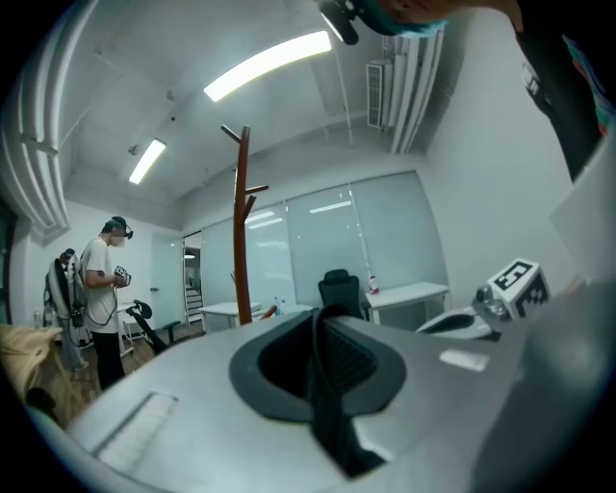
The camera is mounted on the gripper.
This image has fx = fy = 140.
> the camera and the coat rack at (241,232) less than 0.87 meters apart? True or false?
true
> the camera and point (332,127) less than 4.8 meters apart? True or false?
true
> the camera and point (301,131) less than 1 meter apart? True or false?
false
